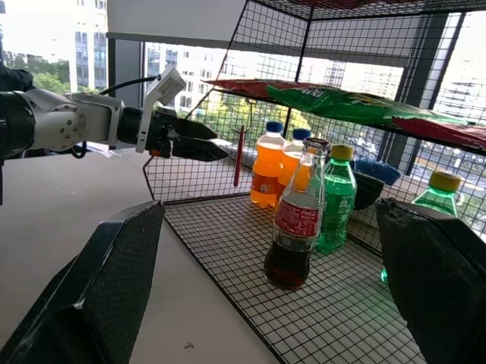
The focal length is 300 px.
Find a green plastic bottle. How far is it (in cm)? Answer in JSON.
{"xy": [339, 182], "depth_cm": 40.3}
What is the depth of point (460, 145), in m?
0.194
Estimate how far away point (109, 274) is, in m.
0.065
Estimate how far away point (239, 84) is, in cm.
37.3
